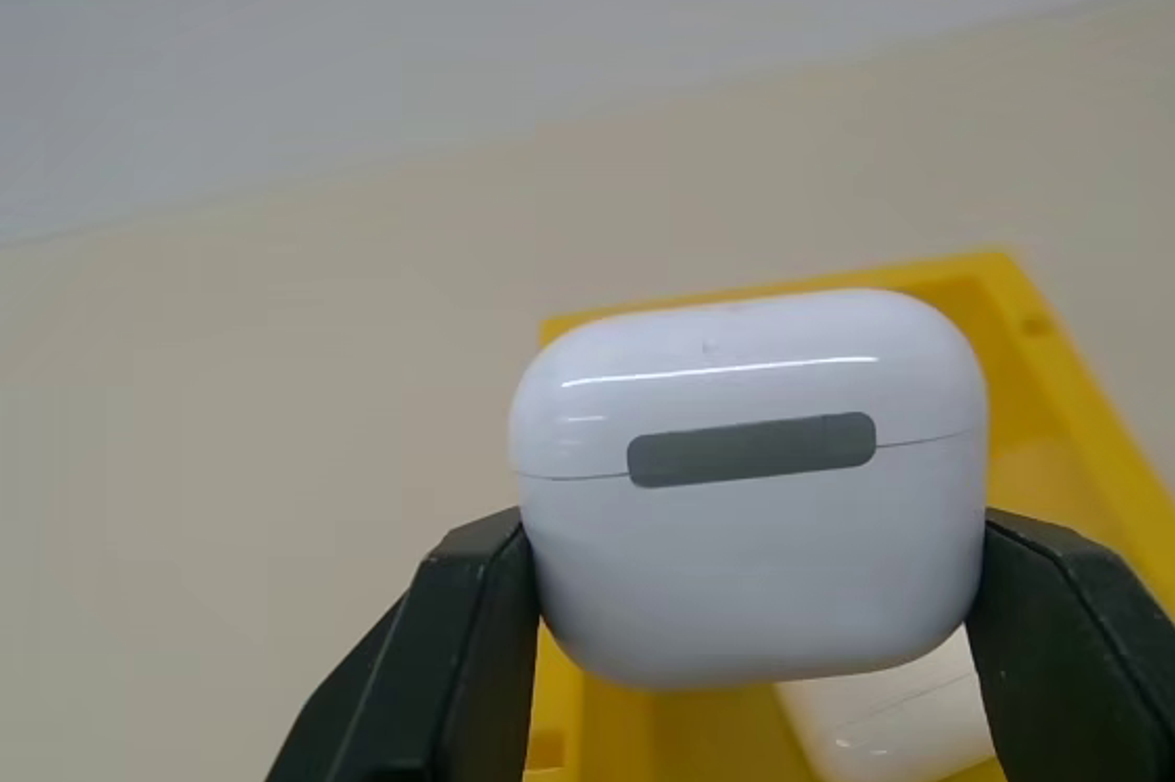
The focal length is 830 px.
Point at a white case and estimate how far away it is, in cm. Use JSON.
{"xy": [755, 475], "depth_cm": 8.3}
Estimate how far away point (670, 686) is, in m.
0.090
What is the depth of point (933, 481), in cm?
8.3
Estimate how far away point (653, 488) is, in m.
0.083
